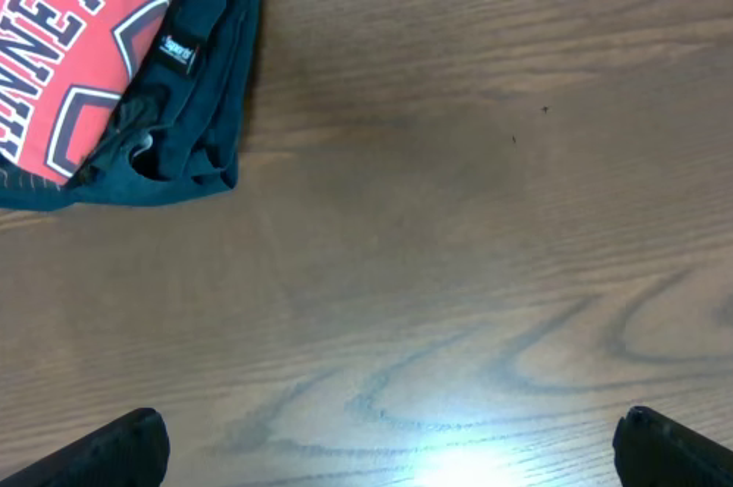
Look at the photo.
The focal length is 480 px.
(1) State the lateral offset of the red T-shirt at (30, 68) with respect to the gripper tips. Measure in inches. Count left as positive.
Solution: 8.9
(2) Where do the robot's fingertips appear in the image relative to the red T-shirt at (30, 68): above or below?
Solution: below
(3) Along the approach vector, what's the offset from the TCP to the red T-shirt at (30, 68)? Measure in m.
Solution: 0.245
